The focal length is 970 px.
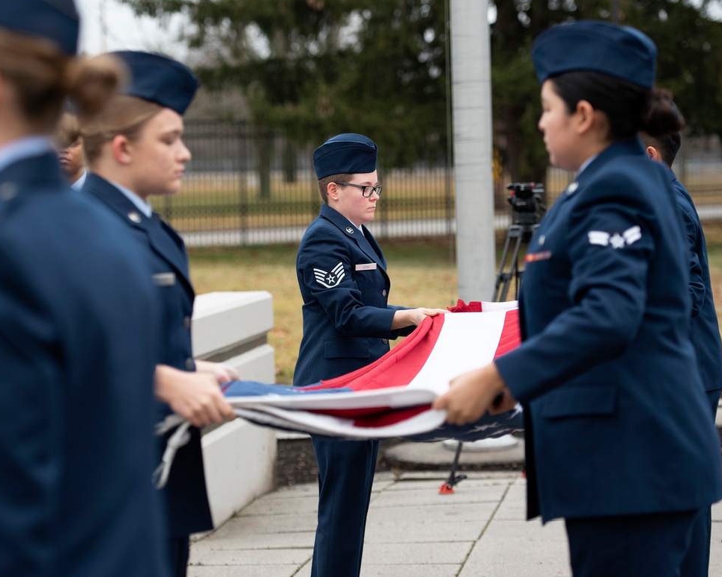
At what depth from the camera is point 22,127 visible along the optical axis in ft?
4.68

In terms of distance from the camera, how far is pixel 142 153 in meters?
2.45

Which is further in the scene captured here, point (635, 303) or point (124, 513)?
point (635, 303)

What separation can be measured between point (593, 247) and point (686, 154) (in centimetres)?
4336

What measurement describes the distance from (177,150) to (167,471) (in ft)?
2.73

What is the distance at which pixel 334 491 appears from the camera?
3809 mm

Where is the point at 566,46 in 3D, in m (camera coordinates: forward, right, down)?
(2.43, 0.52, -0.61)

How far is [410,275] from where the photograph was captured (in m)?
16.9

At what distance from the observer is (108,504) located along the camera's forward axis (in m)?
1.44

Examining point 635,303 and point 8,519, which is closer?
point 8,519

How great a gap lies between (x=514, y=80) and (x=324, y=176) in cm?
1524

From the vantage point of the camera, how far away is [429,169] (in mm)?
22380

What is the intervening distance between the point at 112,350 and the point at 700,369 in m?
2.93

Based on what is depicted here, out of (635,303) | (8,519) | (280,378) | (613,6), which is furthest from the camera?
(613,6)

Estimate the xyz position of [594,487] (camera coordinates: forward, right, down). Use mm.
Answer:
(2341, 564, 481)

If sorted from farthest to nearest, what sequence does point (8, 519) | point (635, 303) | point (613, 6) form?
point (613, 6) > point (635, 303) > point (8, 519)

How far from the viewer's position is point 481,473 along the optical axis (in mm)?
6345

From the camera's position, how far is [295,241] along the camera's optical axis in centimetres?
2394

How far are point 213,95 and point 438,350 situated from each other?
20995mm

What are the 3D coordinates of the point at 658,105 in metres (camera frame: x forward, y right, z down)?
(2.40, 0.74, -0.45)

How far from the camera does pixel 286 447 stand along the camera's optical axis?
7.21m

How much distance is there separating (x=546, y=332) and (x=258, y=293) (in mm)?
4031

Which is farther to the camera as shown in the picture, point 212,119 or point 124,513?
point 212,119
